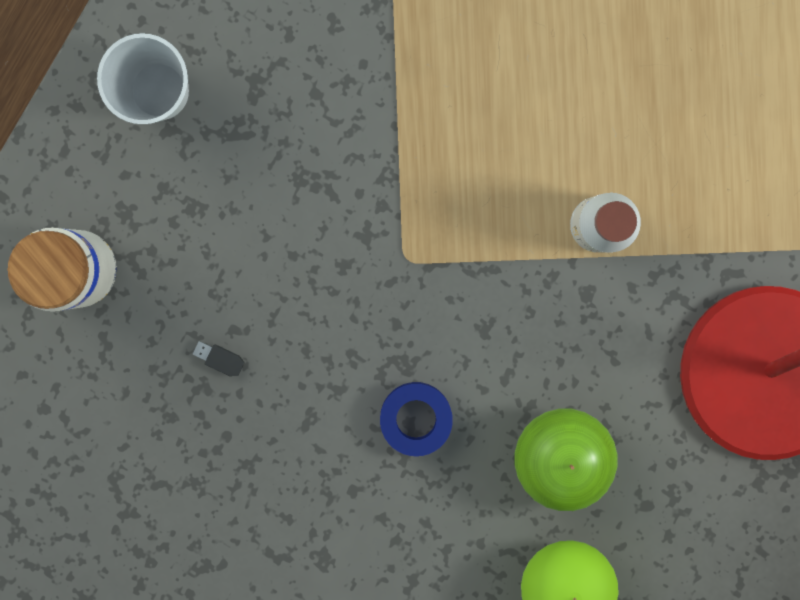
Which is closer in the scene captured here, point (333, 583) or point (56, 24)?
point (333, 583)

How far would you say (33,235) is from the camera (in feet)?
3.66

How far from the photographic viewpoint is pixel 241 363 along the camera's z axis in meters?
1.23

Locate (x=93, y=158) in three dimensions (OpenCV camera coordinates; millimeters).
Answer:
(-247, -114, 1231)

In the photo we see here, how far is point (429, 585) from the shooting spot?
1.24m

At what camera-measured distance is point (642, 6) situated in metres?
1.23

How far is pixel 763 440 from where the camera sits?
1220 millimetres

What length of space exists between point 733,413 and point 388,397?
27.5 centimetres

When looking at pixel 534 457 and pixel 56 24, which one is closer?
pixel 534 457

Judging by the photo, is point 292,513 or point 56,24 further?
point 56,24

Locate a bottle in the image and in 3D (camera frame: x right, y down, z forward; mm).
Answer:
(605, 223), at (151, -56, 1126)

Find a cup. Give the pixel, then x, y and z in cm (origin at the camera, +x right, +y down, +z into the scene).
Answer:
(143,79), at (-20.5, -17.7, 122.5)

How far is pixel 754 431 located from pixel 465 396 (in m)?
0.23

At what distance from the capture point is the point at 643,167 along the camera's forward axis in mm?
1229

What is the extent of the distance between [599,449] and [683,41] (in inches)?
13.18

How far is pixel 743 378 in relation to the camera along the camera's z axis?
1.22 m

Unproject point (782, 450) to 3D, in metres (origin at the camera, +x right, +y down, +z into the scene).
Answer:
(0.305, 0.120, 1.220)

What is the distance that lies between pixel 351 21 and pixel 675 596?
53.3 cm

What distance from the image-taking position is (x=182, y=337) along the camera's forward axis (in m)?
1.24
